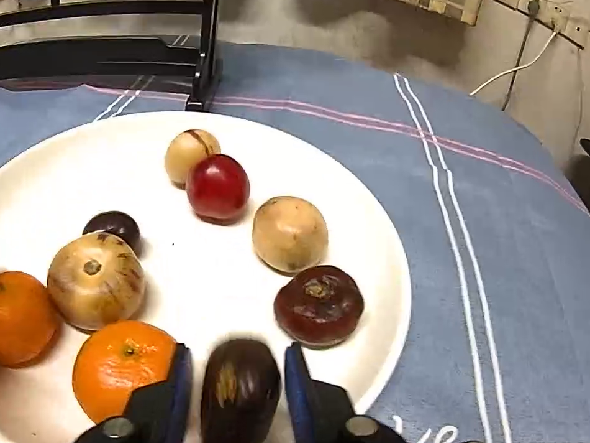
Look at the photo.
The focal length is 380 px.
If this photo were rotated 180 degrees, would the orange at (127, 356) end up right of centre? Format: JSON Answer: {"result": "yes"}
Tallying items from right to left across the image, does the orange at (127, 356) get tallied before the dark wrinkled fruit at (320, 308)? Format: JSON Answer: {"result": "no"}
